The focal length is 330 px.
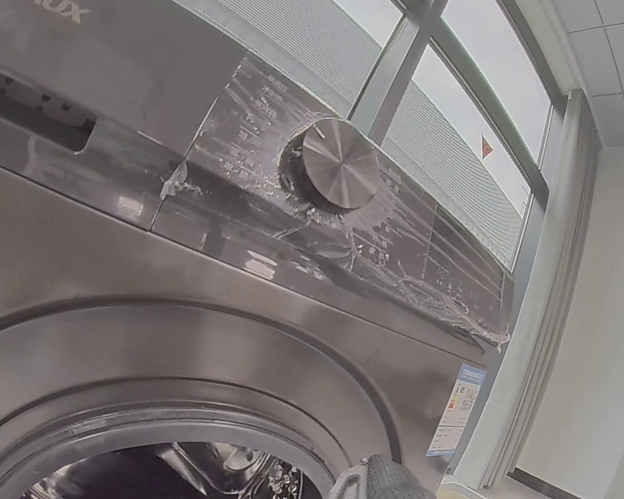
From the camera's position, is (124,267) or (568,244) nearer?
(124,267)

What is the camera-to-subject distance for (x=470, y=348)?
0.975 feet

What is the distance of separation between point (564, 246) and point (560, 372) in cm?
86.9

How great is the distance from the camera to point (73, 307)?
0.488ft

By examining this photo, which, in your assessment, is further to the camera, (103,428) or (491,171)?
(491,171)

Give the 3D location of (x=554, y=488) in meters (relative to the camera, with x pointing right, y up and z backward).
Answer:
(1.543, -1.537, -1.390)

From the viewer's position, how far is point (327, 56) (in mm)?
1154

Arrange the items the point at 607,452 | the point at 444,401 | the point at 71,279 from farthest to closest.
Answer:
the point at 607,452 → the point at 444,401 → the point at 71,279

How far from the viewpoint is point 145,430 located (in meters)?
0.16

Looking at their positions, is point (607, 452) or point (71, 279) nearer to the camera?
point (71, 279)

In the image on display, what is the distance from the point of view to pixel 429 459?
28.7 centimetres

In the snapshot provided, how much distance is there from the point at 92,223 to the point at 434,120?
1509 millimetres

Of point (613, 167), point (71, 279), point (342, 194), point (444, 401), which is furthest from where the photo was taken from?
point (613, 167)

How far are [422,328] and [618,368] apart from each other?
2274mm

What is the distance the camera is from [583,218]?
1.86 metres

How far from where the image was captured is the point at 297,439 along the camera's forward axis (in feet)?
0.70

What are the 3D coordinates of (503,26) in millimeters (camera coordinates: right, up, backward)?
(1105, 1440, -1614)

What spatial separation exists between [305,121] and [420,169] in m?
1.28

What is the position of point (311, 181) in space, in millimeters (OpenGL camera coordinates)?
(-1, 38, -182)

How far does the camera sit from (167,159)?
6.14 inches

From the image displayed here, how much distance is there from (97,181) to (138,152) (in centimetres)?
2.4

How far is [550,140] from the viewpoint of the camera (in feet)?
6.29

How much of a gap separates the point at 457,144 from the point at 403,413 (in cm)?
151.8
